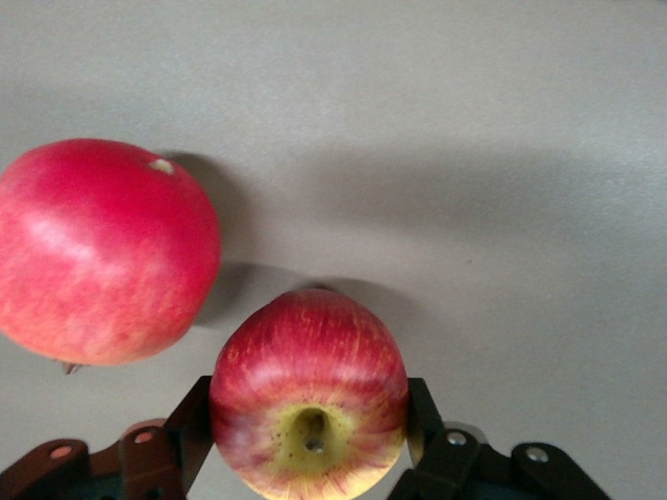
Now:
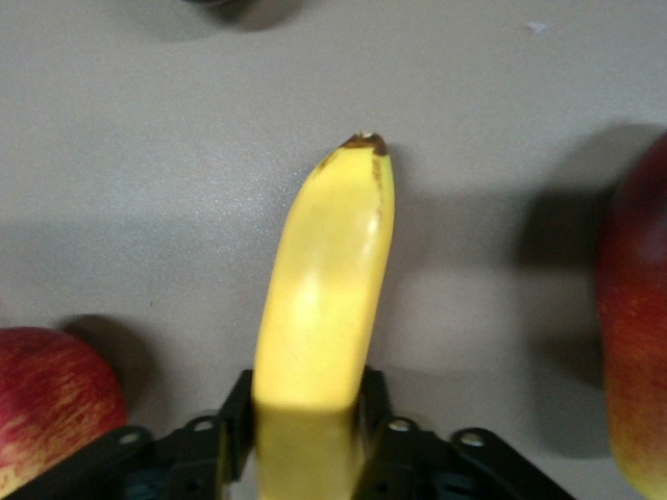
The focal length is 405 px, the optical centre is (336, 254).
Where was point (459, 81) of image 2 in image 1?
out of view
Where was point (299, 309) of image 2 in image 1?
out of view
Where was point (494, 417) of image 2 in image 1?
out of view
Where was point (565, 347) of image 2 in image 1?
out of view
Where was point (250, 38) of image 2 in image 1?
out of view
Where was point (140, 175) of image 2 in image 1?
[502, 133]
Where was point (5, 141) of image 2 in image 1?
[360, 63]
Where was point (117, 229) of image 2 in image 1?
[459, 182]
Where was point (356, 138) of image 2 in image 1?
out of view
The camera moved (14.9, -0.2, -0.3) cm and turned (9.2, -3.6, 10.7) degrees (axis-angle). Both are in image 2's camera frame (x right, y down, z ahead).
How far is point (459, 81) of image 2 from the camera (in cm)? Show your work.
Match in image 1: out of view, so can't triangulate
Estimated depth ≈ 14.7 cm
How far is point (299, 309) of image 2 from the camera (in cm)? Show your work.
Match in image 1: out of view, so can't triangulate
Estimated depth ≈ 12.4 cm
